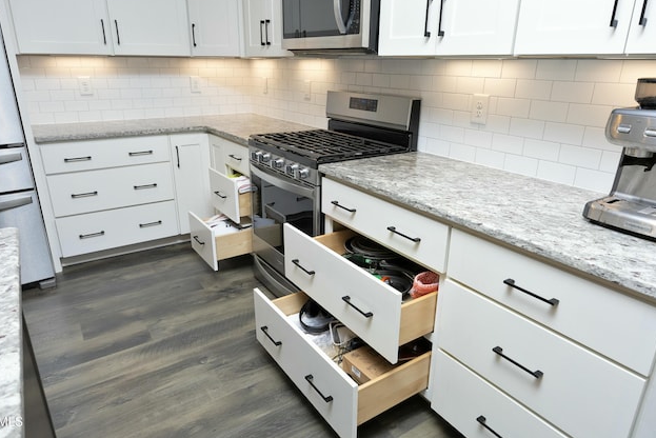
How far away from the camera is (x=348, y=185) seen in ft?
5.77

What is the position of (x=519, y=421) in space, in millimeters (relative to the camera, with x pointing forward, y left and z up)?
(1252, -546, -578)

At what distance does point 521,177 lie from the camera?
1.75 m

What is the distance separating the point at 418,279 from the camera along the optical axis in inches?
61.2

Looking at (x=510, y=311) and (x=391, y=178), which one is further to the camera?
(x=391, y=178)

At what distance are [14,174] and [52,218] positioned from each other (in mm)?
385

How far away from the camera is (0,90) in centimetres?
218

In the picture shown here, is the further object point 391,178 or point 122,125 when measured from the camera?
point 122,125

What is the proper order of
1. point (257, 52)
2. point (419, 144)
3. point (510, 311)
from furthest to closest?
point (257, 52) → point (419, 144) → point (510, 311)

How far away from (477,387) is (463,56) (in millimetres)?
1126

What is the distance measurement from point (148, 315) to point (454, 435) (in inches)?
62.4

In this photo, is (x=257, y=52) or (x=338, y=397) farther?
(x=257, y=52)

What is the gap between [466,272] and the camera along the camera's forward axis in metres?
1.32

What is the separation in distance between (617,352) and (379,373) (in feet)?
2.50

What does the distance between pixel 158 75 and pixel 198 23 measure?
21.4 inches

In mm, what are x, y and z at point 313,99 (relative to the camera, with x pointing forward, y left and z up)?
(2918, 99, 799)

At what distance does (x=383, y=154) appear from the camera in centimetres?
207

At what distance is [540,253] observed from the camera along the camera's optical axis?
1080mm

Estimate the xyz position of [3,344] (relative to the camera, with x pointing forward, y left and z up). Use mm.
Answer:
(657, 490, -190)

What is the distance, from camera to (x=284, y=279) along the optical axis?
228 centimetres

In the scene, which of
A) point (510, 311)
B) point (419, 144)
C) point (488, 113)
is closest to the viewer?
point (510, 311)

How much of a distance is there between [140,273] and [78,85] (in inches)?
54.4

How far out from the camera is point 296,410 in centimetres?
168
